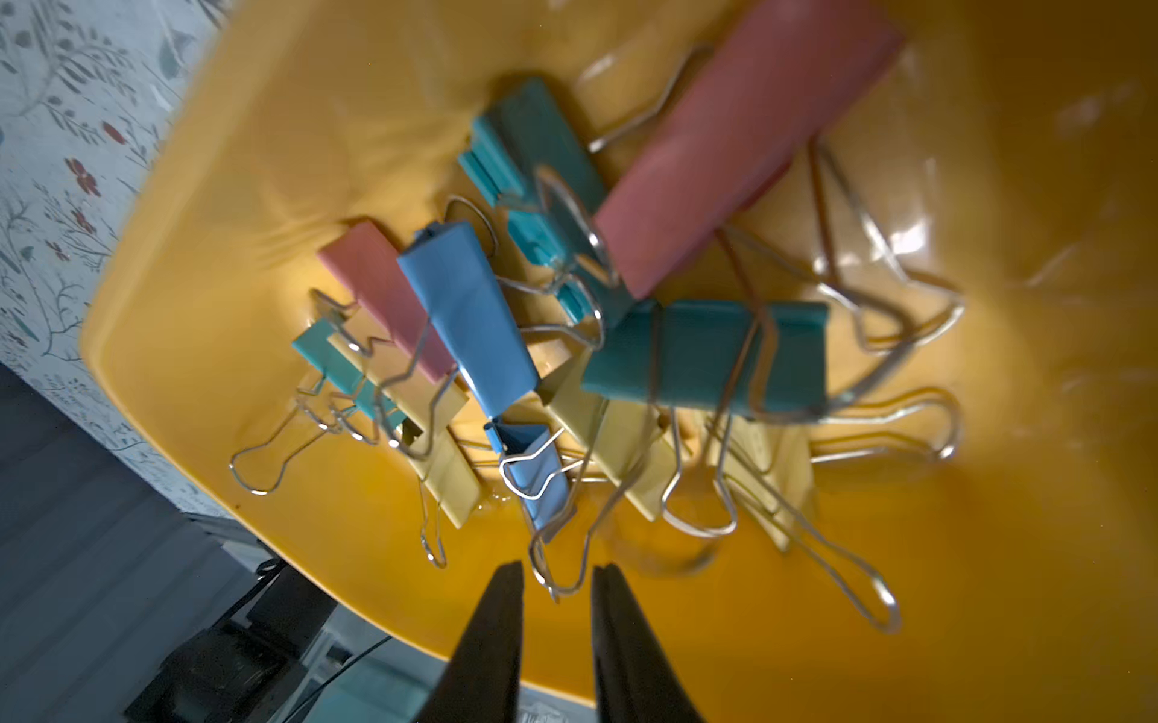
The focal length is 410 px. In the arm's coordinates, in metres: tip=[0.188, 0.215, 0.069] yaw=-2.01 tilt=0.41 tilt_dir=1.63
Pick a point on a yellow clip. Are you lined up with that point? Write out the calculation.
Yellow clip: at (573, 405)
Where the gripper would land: (626, 409)
Gap right in the image: about -0.015 m
Gap up in the image: about 0.010 m
Image right, in the arm's axes = (cos(yaw), sin(yaw)) = (cos(-2.01), sin(-2.01)) = (-0.425, -0.905)
Image up, in the arm's axes = (-sin(yaw), cos(yaw)) = (0.905, -0.425)
Move = gap right * image right + gap up * image up = -0.015 * (-0.425, -0.905) + 0.010 * (0.905, -0.425) = (0.015, 0.009) m
Goal = tip + move = (0.188, 0.215) + (0.015, 0.009) = (0.203, 0.224) m
Length of the move = sqrt(0.015^2 + 0.009^2) = 0.017 m
Lined up (within 0.02 m)? 0.017 < 0.02, so yes
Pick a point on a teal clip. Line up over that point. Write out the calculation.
Teal clip: at (701, 327)
Where the gripper would land: (626, 409)
Gap right in the image: about 0.017 m
Gap up in the image: about 0.043 m
Image right, in the arm's axes = (cos(yaw), sin(yaw)) = (cos(-2.01), sin(-2.01)) = (-0.425, -0.905)
Image up, in the arm's axes = (-sin(yaw), cos(yaw)) = (0.905, -0.425)
Move = gap right * image right + gap up * image up = 0.017 * (-0.425, -0.905) + 0.043 * (0.905, -0.425) = (0.032, -0.034) m
Goal = tip + move = (0.188, 0.215) + (0.032, -0.034) = (0.220, 0.181) m
Length of the move = sqrt(0.032^2 + (-0.034)^2) = 0.047 m
Lined up before the move (within 0.02 m)? 0.047 >= 0.02, so no
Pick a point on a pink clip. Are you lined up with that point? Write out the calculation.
Pink clip: at (802, 56)
Where the gripper would land: (626, 409)
Gap right in the image: about 0.022 m
Gap up in the image: about 0.094 m
Image right, in the arm's axes = (cos(yaw), sin(yaw)) = (cos(-2.01), sin(-2.01)) = (-0.425, -0.905)
Image up, in the arm's axes = (-sin(yaw), cos(yaw)) = (0.905, -0.425)
Move = gap right * image right + gap up * image up = 0.022 * (-0.425, -0.905) + 0.094 * (0.905, -0.425) = (0.076, -0.060) m
Goal = tip + move = (0.188, 0.215) + (0.076, -0.060) = (0.264, 0.155) m
Length of the move = sqrt(0.076^2 + (-0.060)^2) = 0.097 m
Lined up (within 0.02 m)? 0.097 >= 0.02, so no
